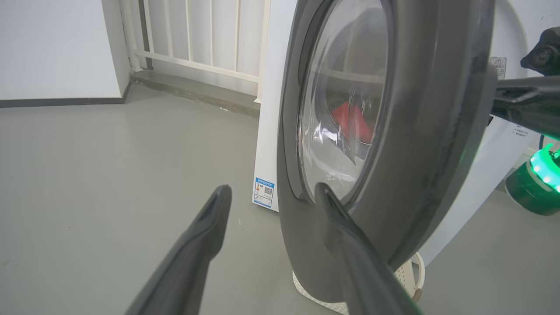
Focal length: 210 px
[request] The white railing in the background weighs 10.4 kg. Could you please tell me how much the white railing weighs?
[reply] 10.4 kg
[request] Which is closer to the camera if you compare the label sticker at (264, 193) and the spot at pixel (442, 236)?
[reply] the spot at pixel (442, 236)
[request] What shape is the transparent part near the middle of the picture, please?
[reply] Round, seen at an angle
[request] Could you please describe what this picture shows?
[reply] An open robot gripper is in front of a white front-loading washing machine whose grey-rimmed door stands open above a grey floor.
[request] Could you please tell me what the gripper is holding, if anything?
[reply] The gripper's fingers are open and do not appear to be holding anything.
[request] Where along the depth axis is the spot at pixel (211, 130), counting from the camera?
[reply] about 108.8cm
